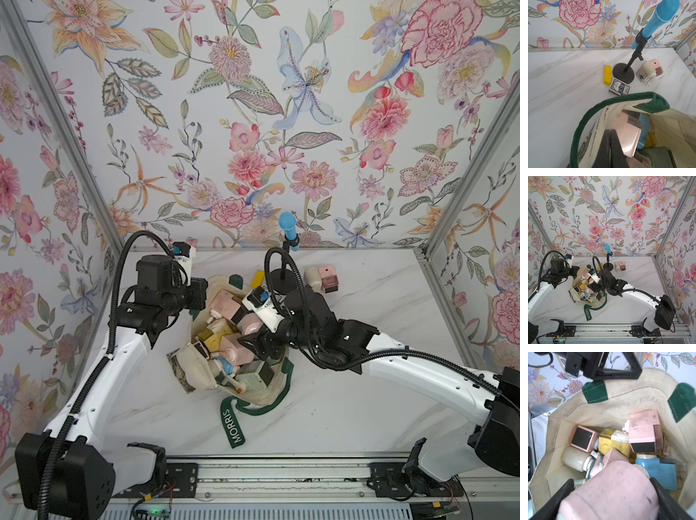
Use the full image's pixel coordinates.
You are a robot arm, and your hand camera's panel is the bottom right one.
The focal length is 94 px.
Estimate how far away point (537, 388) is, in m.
0.461
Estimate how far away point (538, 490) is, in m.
0.163
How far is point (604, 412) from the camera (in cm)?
23.2
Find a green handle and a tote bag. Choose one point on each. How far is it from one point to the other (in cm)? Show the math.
Green handle: pixel (595, 391), depth ≈ 15.8 cm
Tote bag: pixel (567, 413), depth ≈ 17.7 cm
Difference across the image ≈ 6.3 cm
Depth difference = 17.7 − 15.8 = 1.9 cm
Straight-line distance = √(difference across the image² + depth difference²) = √(6.3² + 1.9²) = 6.6 cm
